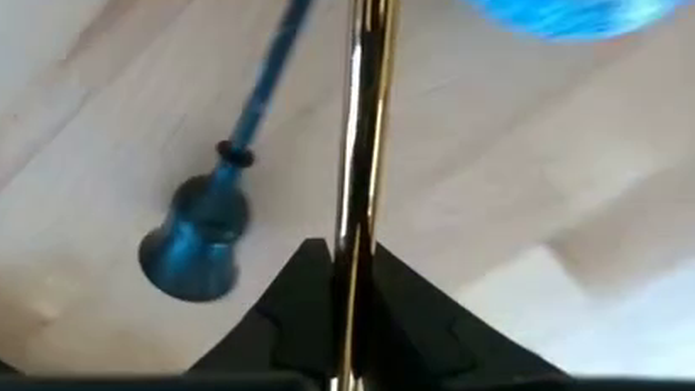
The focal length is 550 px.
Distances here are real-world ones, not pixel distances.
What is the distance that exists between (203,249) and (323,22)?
0.076 m

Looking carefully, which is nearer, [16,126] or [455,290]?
[16,126]

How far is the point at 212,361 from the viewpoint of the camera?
61 millimetres

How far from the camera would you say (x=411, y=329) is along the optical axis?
0.233 feet

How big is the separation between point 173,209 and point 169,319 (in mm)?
55

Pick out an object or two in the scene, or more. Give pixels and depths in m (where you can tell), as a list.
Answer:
- black holder (198, 237): 0.164 m
- thin gold stem (367, 71)

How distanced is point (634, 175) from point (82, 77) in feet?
0.591

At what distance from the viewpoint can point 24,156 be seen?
160 millimetres

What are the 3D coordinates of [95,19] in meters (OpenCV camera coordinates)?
(-0.069, -0.048, 0.141)

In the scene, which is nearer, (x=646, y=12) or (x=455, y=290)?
(x=646, y=12)

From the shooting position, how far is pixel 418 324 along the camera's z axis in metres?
0.072

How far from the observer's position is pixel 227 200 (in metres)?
0.170

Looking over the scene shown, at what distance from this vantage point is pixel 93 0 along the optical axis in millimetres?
139

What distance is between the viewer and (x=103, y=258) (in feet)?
0.602

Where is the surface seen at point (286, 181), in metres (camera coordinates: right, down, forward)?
(-0.020, -0.005, 0.177)

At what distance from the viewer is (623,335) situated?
0.238m

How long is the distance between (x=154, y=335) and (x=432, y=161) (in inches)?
4.81

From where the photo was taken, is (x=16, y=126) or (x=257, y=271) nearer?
(x=16, y=126)
